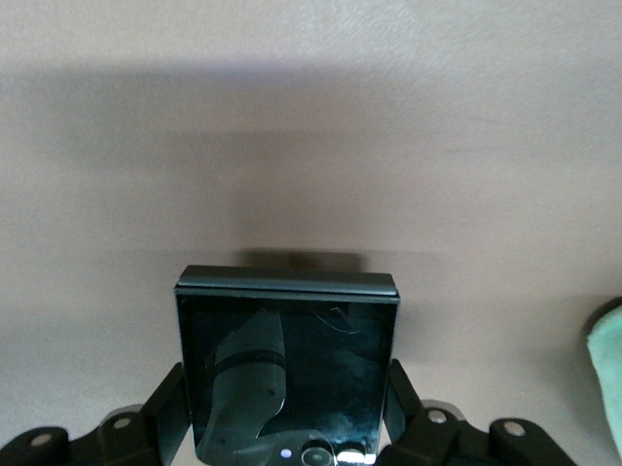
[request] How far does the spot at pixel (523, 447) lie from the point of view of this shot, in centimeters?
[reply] 9.3cm.
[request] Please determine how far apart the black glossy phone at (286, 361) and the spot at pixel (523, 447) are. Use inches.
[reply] 2.9in.
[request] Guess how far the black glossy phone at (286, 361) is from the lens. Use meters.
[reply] 0.133m.
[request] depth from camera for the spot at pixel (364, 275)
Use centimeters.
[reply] 13.1cm.
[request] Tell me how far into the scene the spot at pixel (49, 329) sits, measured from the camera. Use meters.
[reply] 0.159m.
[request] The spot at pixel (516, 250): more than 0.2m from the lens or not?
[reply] No.
